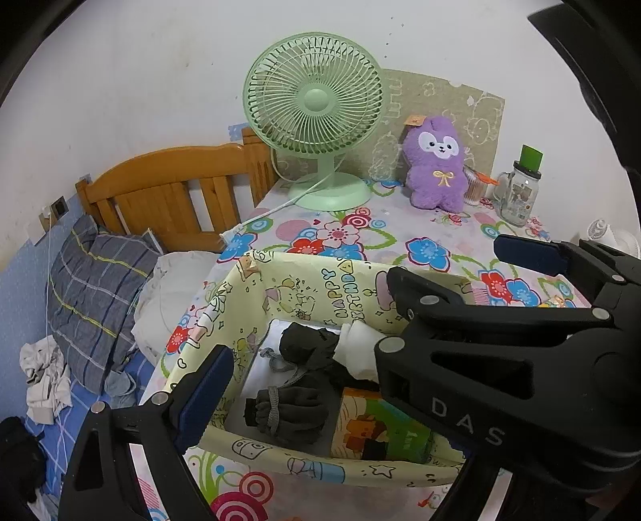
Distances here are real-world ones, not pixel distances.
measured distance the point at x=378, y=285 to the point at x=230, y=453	16.1 cm
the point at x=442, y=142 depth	40.7 cm
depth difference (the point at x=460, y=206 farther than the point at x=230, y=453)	34.8 cm
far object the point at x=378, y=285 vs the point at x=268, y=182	the point at x=268, y=182
